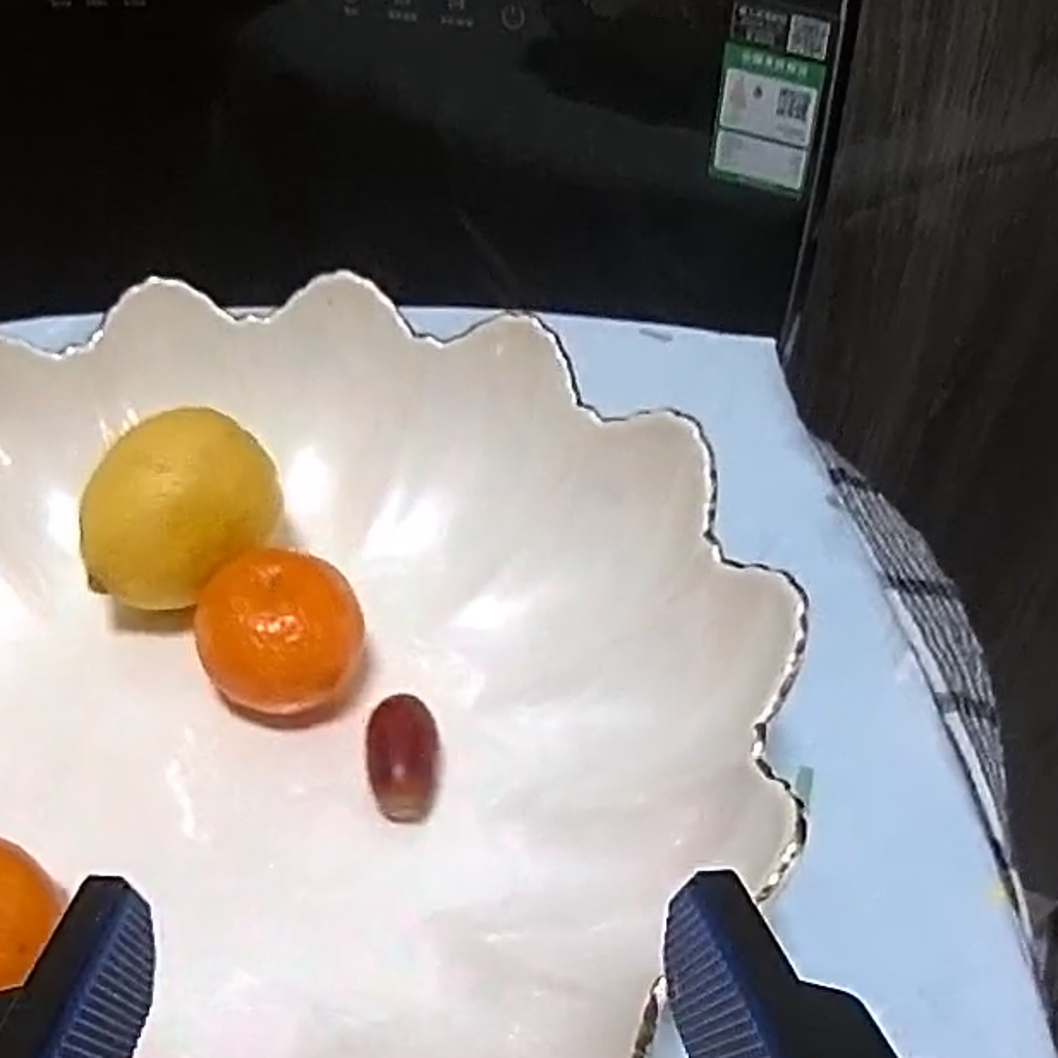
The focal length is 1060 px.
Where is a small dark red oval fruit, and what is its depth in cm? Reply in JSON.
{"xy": [395, 737], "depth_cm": 25.8}
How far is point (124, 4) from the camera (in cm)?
48.6
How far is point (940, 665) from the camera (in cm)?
29.7
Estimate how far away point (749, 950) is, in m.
0.099
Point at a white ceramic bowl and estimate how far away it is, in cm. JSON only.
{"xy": [376, 1009], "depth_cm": 22.7}
